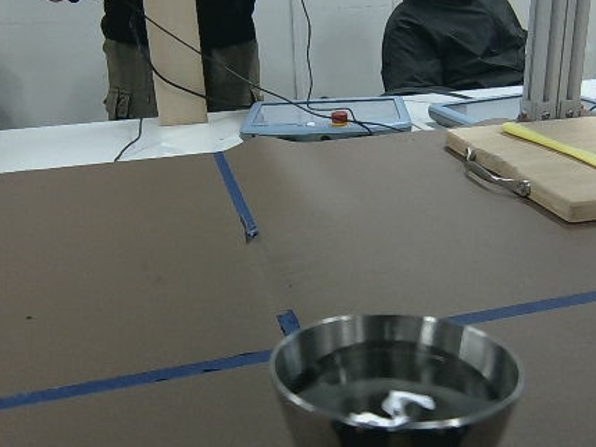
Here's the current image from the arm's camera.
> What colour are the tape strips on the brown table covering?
Blue
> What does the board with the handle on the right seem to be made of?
Light wood
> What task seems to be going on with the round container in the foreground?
Picking up or placing a metal bowl or cup
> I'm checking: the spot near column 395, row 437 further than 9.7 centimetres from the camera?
yep
